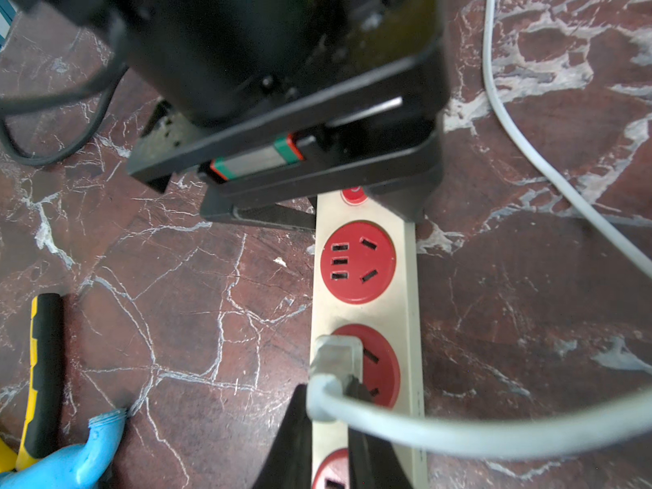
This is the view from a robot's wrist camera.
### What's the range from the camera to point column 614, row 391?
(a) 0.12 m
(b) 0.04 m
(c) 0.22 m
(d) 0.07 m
a

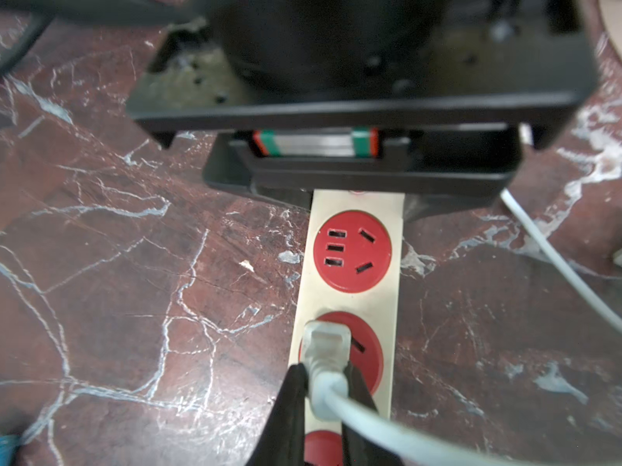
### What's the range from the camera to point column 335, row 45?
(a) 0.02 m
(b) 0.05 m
b

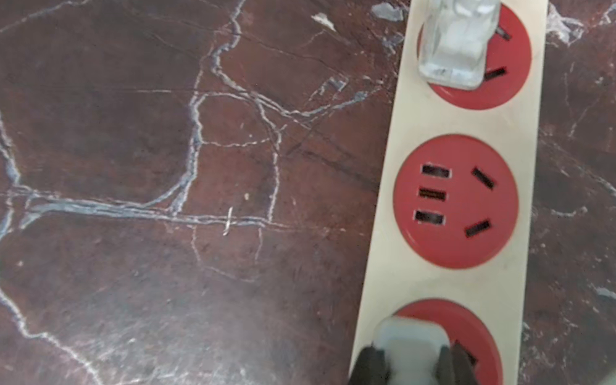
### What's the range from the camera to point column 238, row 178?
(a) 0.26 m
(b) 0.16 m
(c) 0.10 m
b

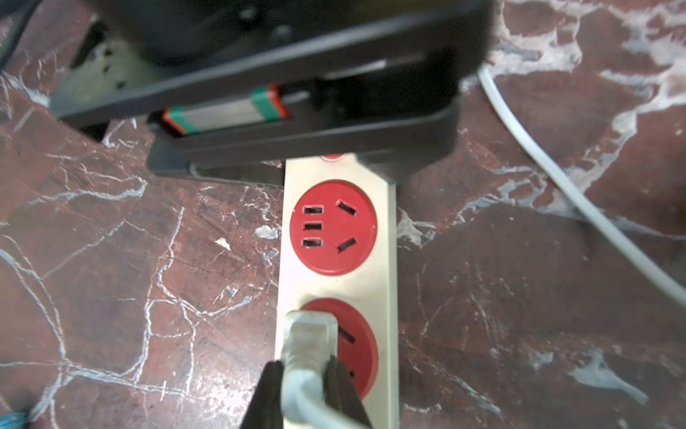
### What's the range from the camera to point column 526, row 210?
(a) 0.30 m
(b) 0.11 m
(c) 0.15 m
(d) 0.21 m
c

